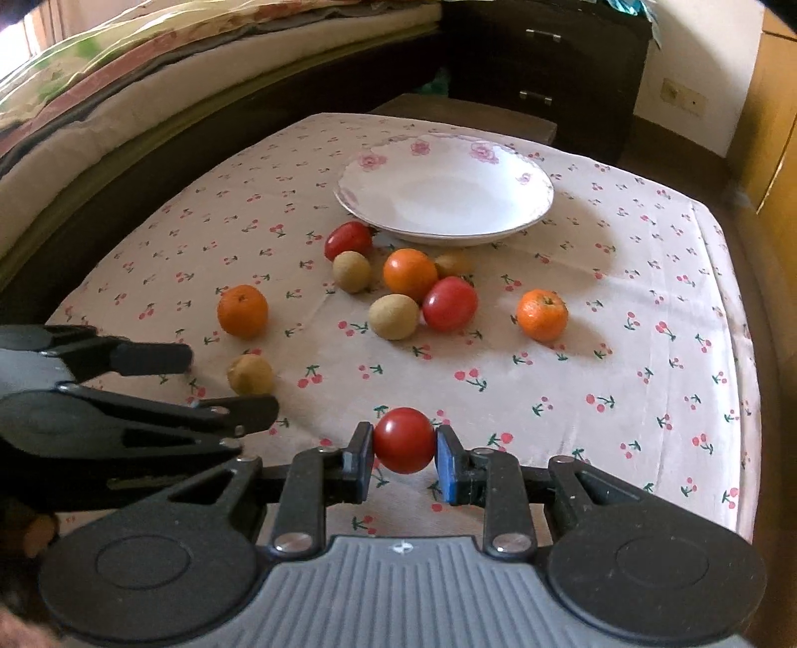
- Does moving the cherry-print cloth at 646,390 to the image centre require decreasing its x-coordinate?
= yes
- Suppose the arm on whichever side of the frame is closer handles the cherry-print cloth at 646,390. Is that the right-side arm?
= yes
